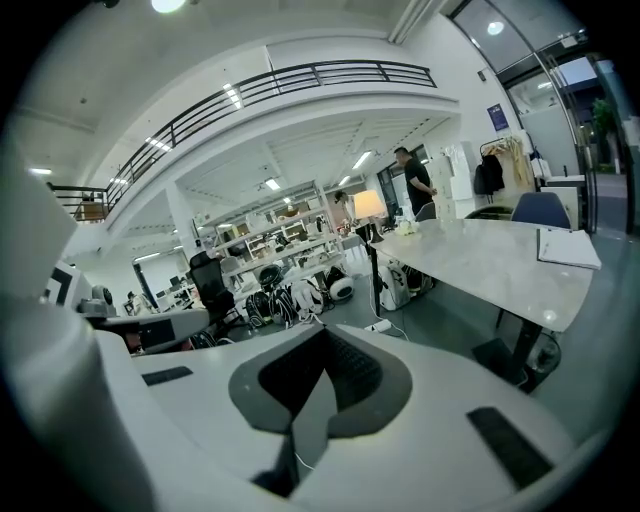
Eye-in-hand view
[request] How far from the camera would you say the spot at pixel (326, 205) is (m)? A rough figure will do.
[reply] Roughly 1.96 m.
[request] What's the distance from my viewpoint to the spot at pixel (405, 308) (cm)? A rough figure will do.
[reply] Roughly 128 cm.
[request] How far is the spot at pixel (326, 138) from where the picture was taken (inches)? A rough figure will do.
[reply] Roughly 108 in.
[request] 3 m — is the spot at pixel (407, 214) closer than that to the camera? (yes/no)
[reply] No.
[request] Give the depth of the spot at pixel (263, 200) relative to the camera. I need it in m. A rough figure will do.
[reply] Roughly 2.12 m.
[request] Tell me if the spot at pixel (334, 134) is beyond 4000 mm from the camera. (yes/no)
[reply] No.
